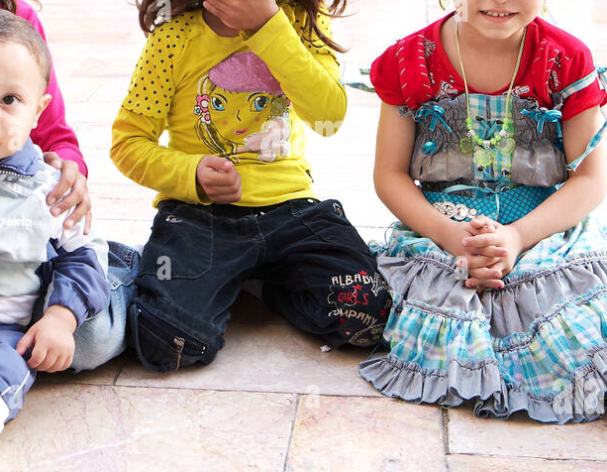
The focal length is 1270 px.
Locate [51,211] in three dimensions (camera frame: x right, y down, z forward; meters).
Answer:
(-0.45, -0.04, 2.25)

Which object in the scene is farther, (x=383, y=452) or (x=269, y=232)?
(x=269, y=232)

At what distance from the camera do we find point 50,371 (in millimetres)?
2243

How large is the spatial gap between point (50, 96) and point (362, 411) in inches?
32.7

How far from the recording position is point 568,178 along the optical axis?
2.47 metres

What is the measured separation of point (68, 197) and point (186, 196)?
35 centimetres

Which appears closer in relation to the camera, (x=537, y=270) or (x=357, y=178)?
(x=537, y=270)

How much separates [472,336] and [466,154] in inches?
15.7

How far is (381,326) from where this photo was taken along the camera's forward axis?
2465 millimetres

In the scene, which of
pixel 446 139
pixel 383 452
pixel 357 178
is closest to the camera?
pixel 383 452

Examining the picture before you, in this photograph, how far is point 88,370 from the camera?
2.40 m

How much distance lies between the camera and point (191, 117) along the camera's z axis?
264 cm

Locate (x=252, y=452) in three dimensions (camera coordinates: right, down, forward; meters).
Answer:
(-0.08, 0.36, 2.11)

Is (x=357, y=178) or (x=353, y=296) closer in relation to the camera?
(x=353, y=296)

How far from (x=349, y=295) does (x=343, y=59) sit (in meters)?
2.48

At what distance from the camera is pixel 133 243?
118 inches

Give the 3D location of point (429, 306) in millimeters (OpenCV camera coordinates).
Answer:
(234, 132, 2364)

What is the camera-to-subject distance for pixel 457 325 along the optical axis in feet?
7.61

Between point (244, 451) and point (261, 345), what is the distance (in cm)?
44

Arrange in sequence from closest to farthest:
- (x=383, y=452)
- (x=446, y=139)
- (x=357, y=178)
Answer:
1. (x=383, y=452)
2. (x=446, y=139)
3. (x=357, y=178)

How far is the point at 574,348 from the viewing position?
2269 millimetres

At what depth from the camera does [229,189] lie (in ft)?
8.35

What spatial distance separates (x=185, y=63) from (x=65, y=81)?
188 cm
